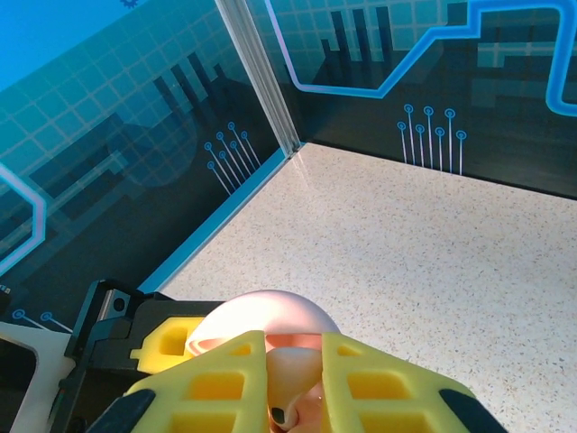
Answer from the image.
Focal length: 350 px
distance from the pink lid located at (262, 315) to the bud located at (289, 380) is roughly 2.0 centimetres
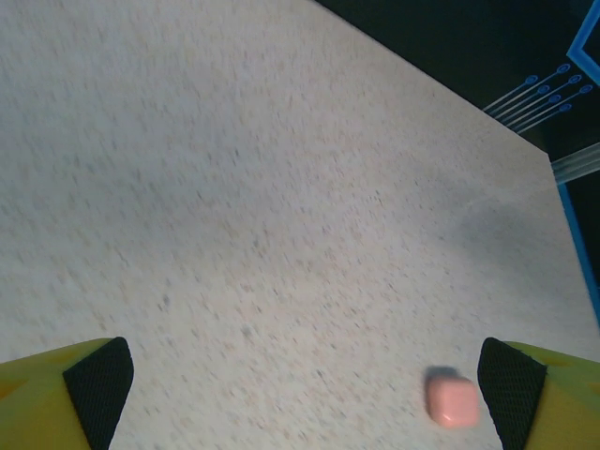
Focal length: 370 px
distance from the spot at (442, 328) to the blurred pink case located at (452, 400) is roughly 7.7 centimetres
